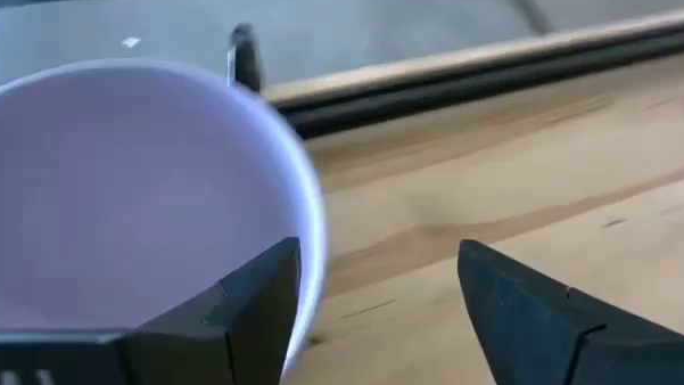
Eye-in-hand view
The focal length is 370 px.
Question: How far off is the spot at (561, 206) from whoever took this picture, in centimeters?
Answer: Approx. 22.2cm.

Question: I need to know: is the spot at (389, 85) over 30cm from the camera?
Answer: No.

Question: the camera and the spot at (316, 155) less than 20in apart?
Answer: Yes.

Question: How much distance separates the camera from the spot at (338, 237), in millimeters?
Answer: Approx. 206mm.

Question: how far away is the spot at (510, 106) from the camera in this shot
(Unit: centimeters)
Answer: Approx. 24.8cm.

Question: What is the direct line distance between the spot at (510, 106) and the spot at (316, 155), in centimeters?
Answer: Approx. 13.7cm.

